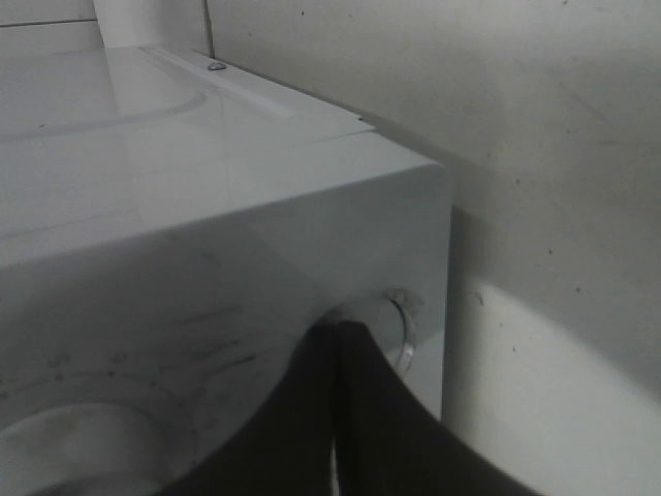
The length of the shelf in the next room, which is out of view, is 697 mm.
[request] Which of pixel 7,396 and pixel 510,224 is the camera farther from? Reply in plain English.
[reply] The farther one is pixel 510,224.
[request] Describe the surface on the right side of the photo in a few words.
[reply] Plain, pale and speckled with dark marks
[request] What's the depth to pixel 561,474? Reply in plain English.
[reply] Looks like 140 millimetres.
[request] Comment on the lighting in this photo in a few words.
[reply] Dim, with soft shadows
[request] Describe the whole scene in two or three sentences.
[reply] A pale grey, box-shaped object with rounded edges fills the left side of the view, with circular features on its front face. Dark, pointed gripper parts reach up from the bottom edge in front of it. A plain, light-coloured surface with small dark specks takes up the right side.
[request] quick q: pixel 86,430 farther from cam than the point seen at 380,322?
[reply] No
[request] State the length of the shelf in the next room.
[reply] The shelf in the next room is 697 mm long.
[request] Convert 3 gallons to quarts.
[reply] 12 quarts
